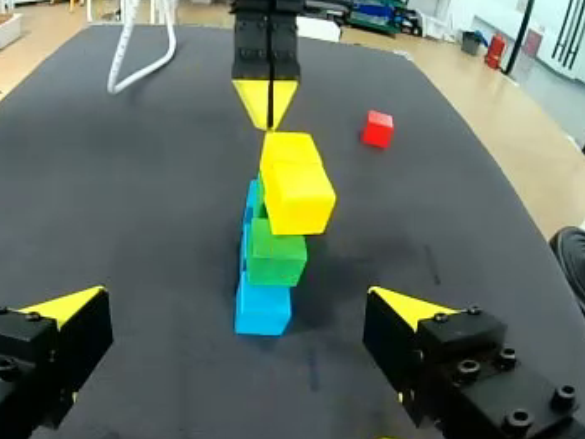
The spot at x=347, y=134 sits 15.9 in from the camera.
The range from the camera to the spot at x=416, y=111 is 19.1 in.
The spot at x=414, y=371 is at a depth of 3.1 in.
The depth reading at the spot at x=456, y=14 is 153.5 in.
